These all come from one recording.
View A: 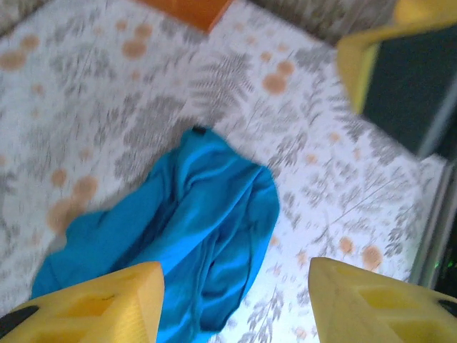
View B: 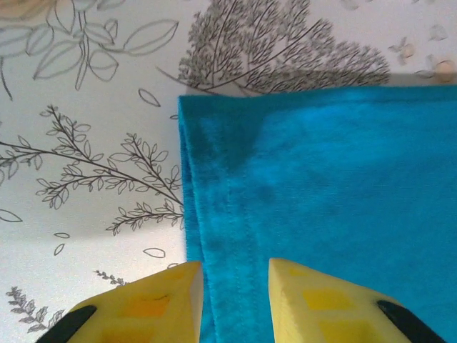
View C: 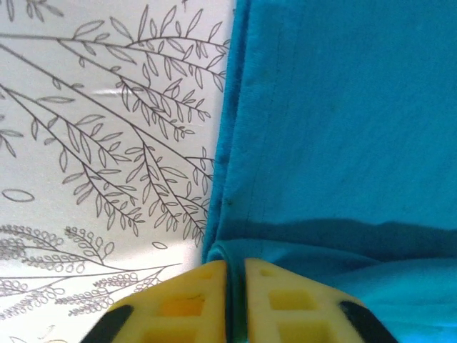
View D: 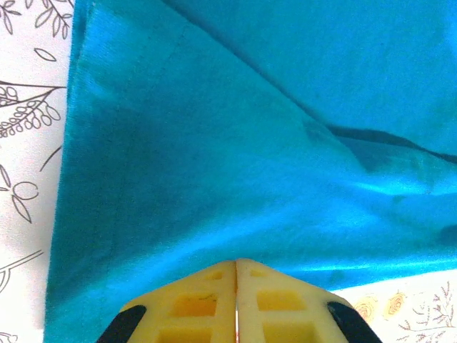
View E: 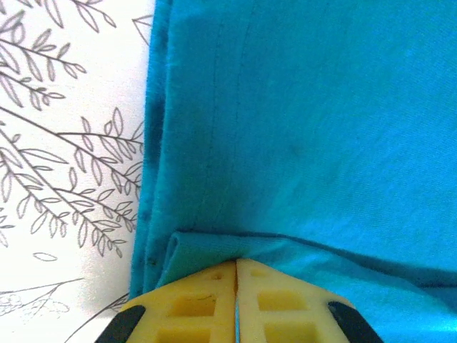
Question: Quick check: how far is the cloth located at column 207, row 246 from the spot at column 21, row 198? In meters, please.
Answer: 0.050 meters

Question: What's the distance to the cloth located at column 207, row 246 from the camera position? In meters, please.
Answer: 0.081 meters

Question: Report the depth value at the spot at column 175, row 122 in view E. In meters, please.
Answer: 0.071 meters

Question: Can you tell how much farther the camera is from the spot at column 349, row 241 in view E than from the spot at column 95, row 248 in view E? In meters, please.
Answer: 0.025 meters

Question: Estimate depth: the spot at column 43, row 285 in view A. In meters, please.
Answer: 0.314 meters

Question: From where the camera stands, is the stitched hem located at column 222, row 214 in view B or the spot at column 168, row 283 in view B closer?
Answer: The spot at column 168, row 283 in view B

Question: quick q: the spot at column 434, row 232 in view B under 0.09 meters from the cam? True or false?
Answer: False

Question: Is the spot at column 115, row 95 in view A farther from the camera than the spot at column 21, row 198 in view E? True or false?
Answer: True

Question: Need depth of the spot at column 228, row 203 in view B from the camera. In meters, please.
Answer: 0.112 meters

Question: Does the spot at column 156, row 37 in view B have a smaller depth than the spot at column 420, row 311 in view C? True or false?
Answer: True

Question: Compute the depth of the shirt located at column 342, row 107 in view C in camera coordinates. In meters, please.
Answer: 0.110 meters

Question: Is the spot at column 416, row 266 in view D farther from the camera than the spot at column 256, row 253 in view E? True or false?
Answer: True

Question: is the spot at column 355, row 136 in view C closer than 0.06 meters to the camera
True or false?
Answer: False

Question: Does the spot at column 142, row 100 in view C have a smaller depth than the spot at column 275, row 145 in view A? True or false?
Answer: True

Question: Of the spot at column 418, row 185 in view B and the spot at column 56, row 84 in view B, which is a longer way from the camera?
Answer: The spot at column 418, row 185 in view B

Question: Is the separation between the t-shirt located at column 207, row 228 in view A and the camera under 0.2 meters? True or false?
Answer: False

